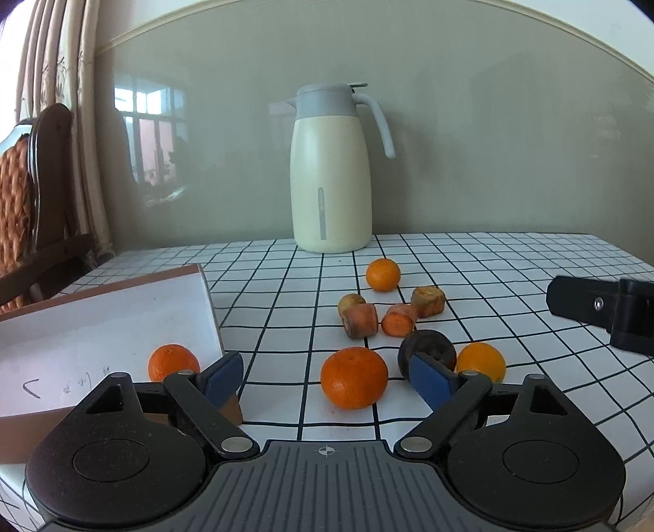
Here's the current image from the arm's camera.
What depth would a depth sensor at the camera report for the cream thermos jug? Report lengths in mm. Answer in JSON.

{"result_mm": 427}

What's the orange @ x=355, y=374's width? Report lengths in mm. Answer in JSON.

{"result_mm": 42}

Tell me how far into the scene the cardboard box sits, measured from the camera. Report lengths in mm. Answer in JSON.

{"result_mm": 317}

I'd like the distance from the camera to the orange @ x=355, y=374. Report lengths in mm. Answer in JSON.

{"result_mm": 174}

